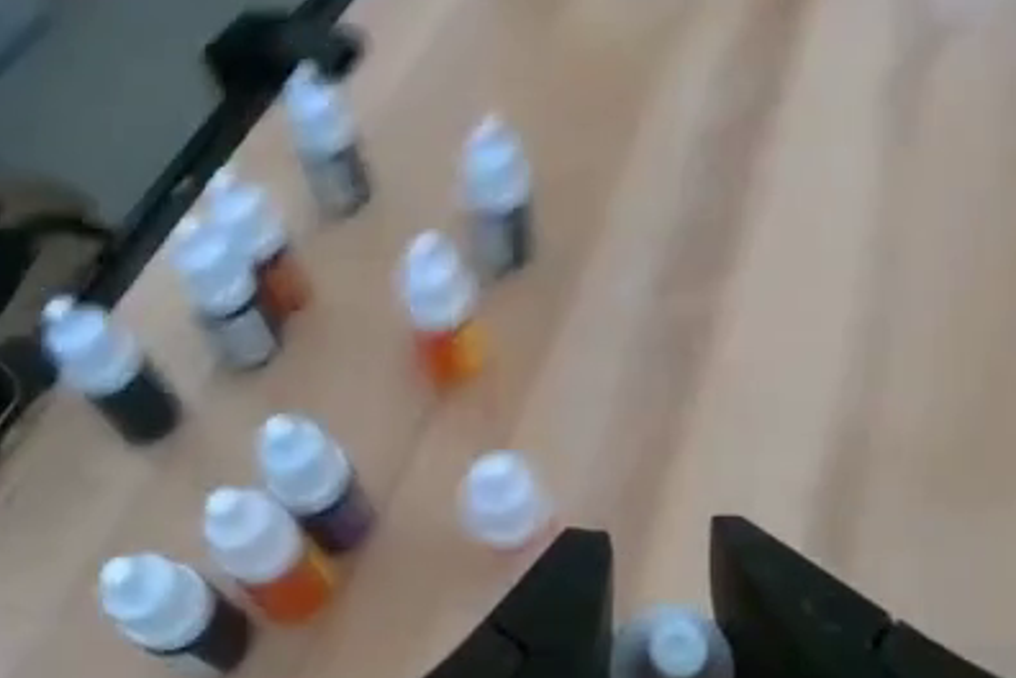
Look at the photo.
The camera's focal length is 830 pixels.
<question>Need to know how long the small orange bottle at (434, 278) is before moving on. Tell me briefly.</question>
<answer>Around 1.7 inches long.</answer>
<question>Judging by the image, how wide do you think the white cap at (504, 502) is? Tell me briefly.</question>
<answer>About 0.8 inches.</answer>
<question>1.6 inches of clearance, enough for the small orange bottle at (434, 278)? Write 1 for yes and 0 for no.</question>
<answer>1</answer>
<question>Estimate depth: the small orange bottle at (434, 278). Tell me briefly.</question>
<answer>Around 8.3 inches.</answer>
